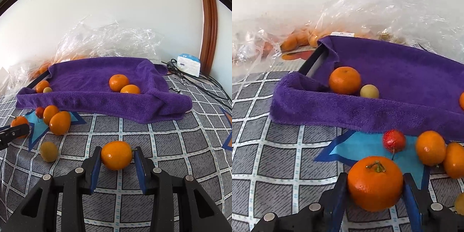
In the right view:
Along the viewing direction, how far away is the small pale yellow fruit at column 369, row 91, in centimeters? 18 cm
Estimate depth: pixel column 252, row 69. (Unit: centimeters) 24 cm
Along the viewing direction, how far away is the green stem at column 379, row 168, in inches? 4 in
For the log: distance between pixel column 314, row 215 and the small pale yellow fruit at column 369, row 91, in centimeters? 15 cm
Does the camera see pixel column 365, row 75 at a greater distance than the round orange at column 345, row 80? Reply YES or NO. YES
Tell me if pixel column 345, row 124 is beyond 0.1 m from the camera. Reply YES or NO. YES
